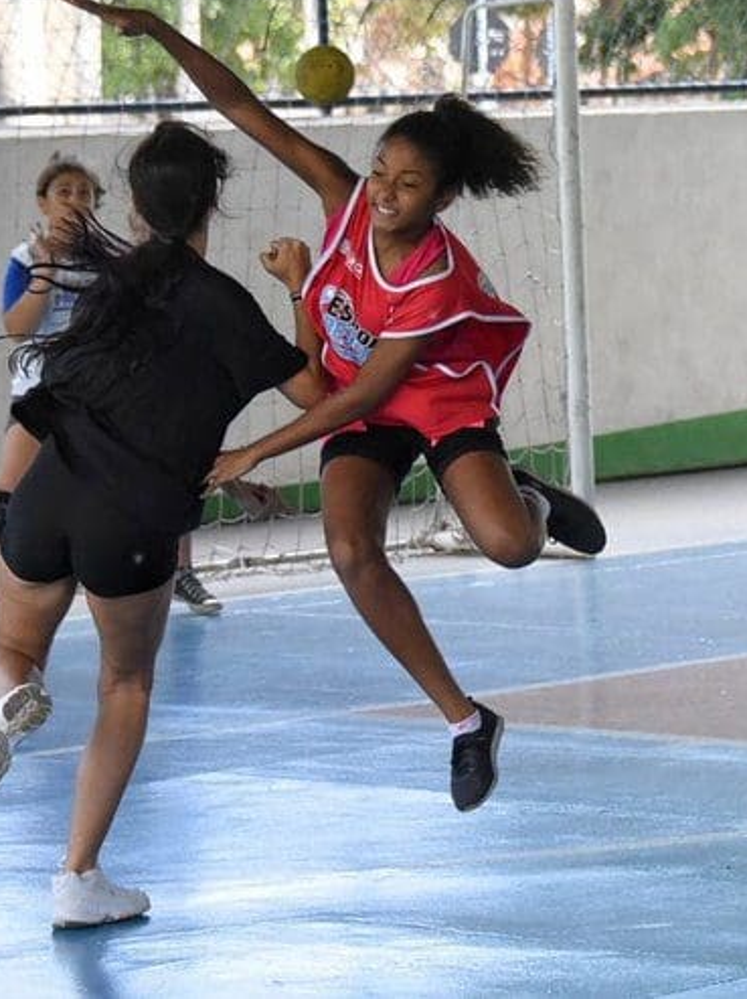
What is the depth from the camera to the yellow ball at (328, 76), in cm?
1005.5
